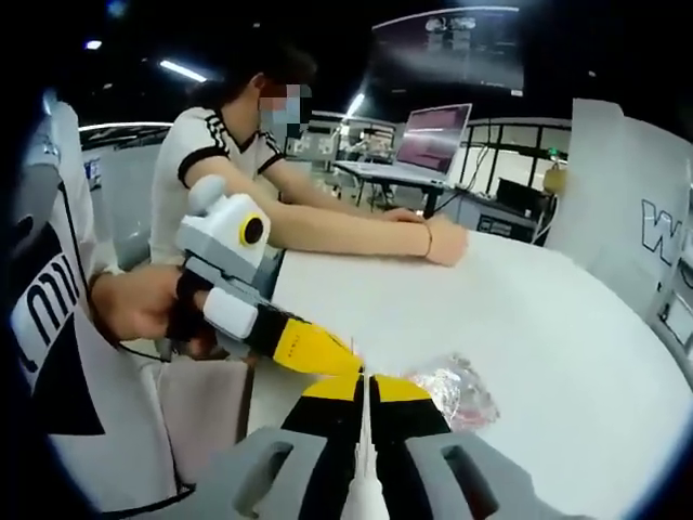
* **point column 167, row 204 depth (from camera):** 11.8 in
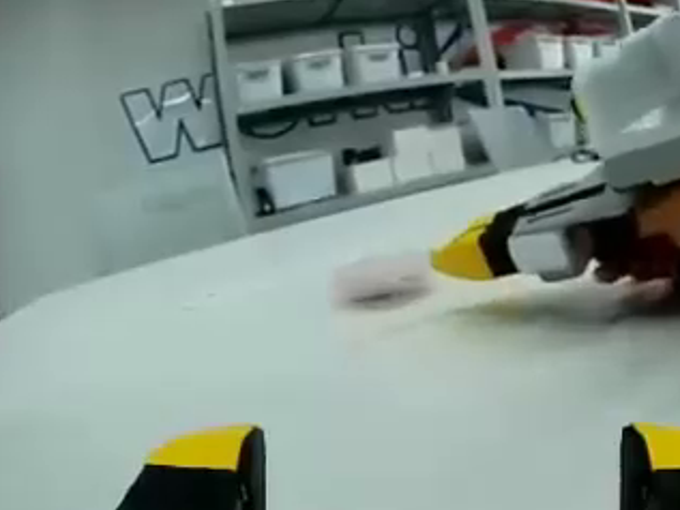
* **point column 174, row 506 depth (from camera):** 3.1 in
